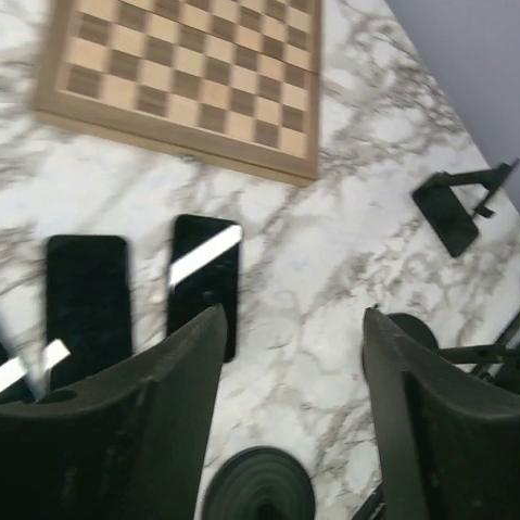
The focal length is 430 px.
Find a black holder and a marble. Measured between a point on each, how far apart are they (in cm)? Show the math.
Black holder: at (435, 199), depth ≈ 59.7 cm
Marble: at (334, 248), depth ≈ 51.3 cm
Gap across the image ≈ 16.3 cm
Depth gap = 59.7 - 51.3 = 8.4 cm
Straight-line distance = √(gap across the image² + depth gap²) = √(16.3² + 8.4²) = 18.3 cm
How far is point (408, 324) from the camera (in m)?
0.53
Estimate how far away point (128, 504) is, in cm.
7.4
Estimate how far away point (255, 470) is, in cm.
39.8
